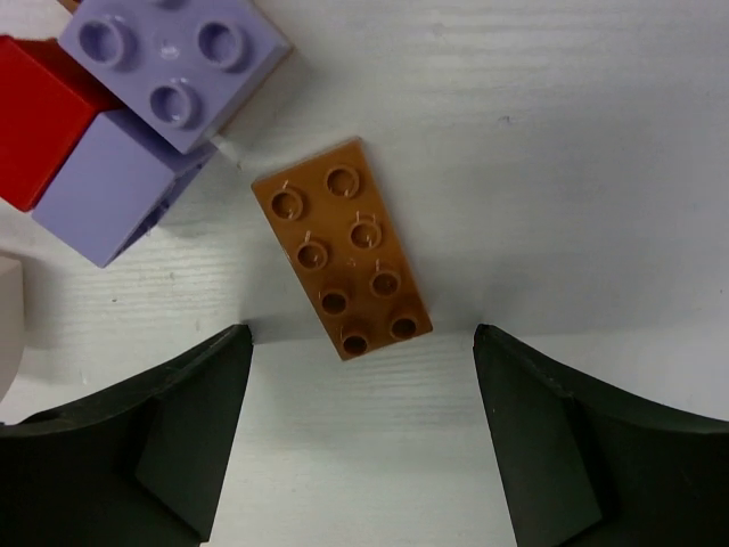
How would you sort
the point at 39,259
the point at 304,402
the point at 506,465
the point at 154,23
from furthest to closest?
the point at 304,402 > the point at 39,259 > the point at 506,465 > the point at 154,23

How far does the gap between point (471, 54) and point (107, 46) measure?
0.083m

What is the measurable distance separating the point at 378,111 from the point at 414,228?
1.37 inches

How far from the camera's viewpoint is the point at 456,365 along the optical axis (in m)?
0.156

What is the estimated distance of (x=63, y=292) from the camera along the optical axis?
14.2 cm

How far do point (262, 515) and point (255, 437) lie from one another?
4.6 centimetres

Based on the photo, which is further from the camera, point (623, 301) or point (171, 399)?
point (623, 301)

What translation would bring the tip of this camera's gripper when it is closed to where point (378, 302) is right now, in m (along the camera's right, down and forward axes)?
(0.005, -0.012, -0.015)

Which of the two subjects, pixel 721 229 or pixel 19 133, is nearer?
pixel 19 133

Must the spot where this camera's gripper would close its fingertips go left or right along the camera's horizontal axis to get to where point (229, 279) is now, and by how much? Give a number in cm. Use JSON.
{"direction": "left", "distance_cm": 4.1}

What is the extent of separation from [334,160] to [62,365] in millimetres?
121

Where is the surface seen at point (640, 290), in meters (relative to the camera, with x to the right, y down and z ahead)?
(0.090, 0.006, 0.143)

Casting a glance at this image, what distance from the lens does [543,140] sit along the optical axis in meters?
0.123

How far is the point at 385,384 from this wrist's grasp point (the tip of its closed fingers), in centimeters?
2.3

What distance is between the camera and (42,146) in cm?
9.2

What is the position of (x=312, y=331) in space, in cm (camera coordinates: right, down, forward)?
(-1.6, 2.0, 14.9)

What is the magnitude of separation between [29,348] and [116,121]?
0.104 meters

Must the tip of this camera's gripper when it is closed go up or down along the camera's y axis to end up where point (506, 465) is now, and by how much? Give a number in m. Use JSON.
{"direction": "down", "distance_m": 0.029}

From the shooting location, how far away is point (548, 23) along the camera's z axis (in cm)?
11.0

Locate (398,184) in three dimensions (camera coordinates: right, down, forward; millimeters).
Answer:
(11, -25, 128)

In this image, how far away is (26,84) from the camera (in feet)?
0.287

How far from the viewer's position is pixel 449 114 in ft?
0.392

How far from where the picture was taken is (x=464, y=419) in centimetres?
16.7

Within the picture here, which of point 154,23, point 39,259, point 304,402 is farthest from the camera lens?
point 304,402

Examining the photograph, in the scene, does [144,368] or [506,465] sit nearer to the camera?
[506,465]

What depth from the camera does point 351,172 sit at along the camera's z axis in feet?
0.377
